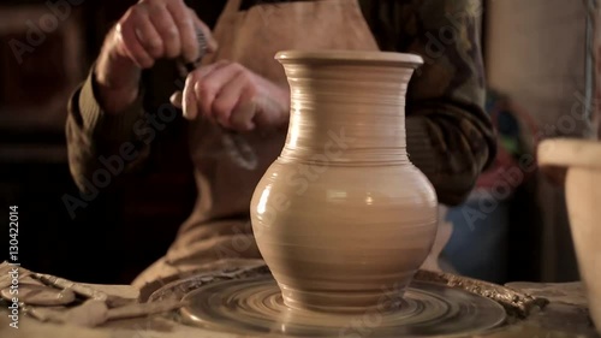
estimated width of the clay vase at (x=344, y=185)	164 mm
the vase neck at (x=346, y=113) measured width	108 mm
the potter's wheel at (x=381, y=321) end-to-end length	304 mm
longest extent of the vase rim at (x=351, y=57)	137 mm
